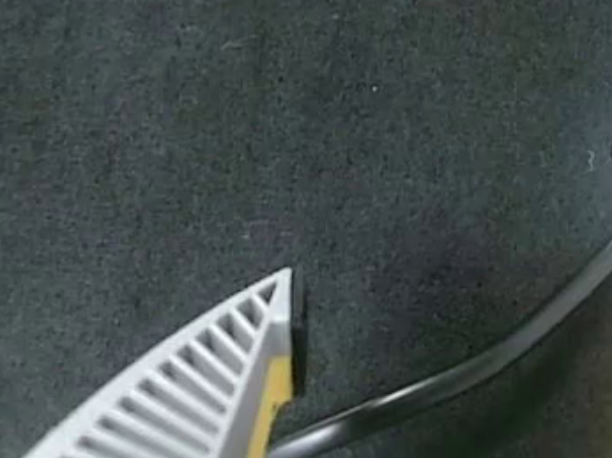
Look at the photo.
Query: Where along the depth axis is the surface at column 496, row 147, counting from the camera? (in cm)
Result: Approx. 16.6 cm
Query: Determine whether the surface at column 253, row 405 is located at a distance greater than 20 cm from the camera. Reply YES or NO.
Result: NO
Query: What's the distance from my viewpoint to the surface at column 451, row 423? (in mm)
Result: Approx. 161 mm
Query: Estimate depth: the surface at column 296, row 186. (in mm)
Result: Approx. 169 mm
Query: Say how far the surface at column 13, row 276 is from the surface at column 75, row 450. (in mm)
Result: Approx. 88 mm
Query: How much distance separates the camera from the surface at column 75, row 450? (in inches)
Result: Approx. 3.7 in
